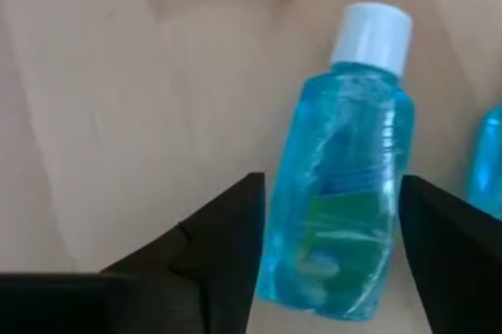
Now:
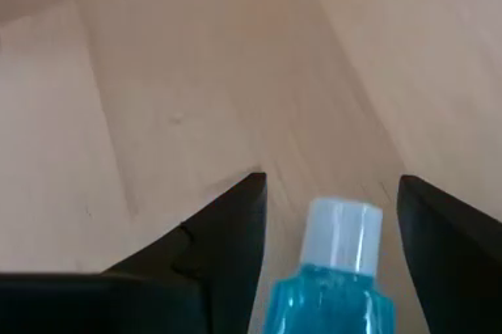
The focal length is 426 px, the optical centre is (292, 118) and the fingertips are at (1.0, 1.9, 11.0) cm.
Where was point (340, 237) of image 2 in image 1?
[374, 36]
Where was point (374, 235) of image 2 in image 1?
[403, 37]
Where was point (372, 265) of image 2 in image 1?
[399, 65]
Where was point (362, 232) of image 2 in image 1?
[391, 34]
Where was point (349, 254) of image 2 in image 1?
[378, 52]
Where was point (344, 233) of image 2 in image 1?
[378, 33]
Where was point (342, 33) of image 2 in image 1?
out of view
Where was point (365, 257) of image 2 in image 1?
[392, 56]
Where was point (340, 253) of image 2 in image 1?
[369, 51]
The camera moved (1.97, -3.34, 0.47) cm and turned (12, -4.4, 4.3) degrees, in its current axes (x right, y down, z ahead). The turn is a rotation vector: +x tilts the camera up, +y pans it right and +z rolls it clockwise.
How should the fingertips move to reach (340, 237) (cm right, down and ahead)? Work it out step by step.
Same point in image 1: (374, 36)
Lens distortion: small
Corrected for the turn = (374, 36) rotated by (-12, 4.4, -4.3) degrees = (404, 118)
Parallax in y = 118 − 237 = -119 px
Pixels from centre = 118 − 118 = 0 px
Depth = (focal length × move down − pixels from centre × move ahead) ÷ parallax = (426 × (-3.34) − 0 × 0.47) ÷ (-119) = (-1422.84 − 0) ÷ (-119) = -1422.84 ÷ (-119) = 12.0 cm
Right of the camera = (x − centre x) × depth ÷ focal length = (340 − 292) × 12.0 ÷ 426 = 1.4 cm
Down from the camera = (y − centre y) × depth ÷ focal length = (237 − 118) × 12.0 ÷ 426 = 3.4 cm
Offset = (right, down, depth) − fingertips = (1.4, 3.4, 12.0) − (1.0, 1.9, 11.0) = (0.4, 1.5, 1.0) cm
Between the fingers? maybe
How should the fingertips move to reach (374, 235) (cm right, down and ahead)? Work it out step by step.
Same point in image 1: (403, 37)
Lens distortion: small
Corrected for the turn = (403, 37) rotated by (-12, 4.4, -4.3) degrees = (433, 117)
Parallax in y = 117 − 235 = -118 px
Pixels from centre = 117 − 118 = -1 px
Depth = (focal length × move down − pixels from centre × move ahead) ÷ parallax = (426 × (-3.34) − (-1) × 0.47) ÷ (-118) = (-1422.84 − (-0.47)) ÷ (-118) = -1422.37 ÷ (-118) = 12.1 cm
Right of the camera = (x − centre x) × depth ÷ focal length = (374 − 292) × 12.1 ÷ 426 = 2.3 cm
Down from the camera = (y − centre y) × depth ÷ focal length = (235 − 118) × 12.1 ÷ 426 = 3.3 cm
Offset = (right, down, depth) − fingertips = (2.3, 3.3, 12.1) − (1.0, 1.9, 11.0) = (1.3, 1.4, 1.1) cm
Between the fingers? maybe
